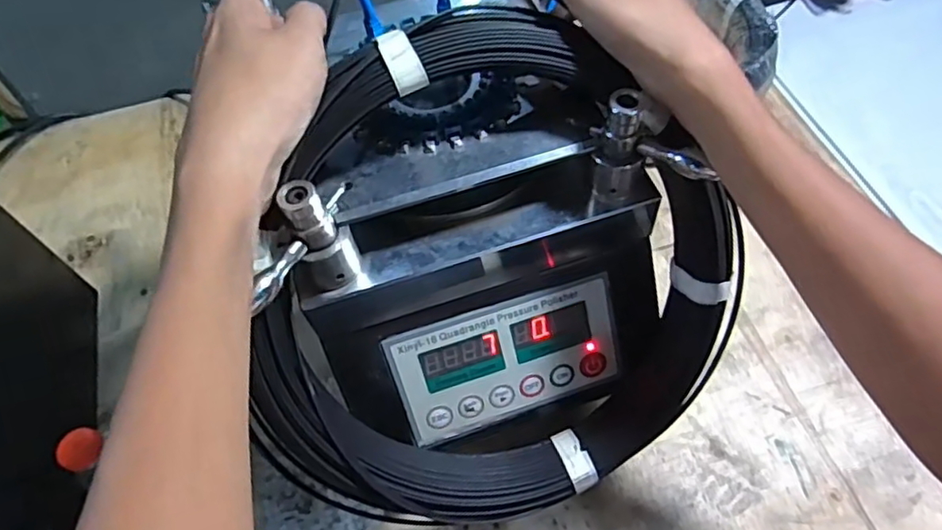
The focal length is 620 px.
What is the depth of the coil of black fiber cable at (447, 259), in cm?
37.1
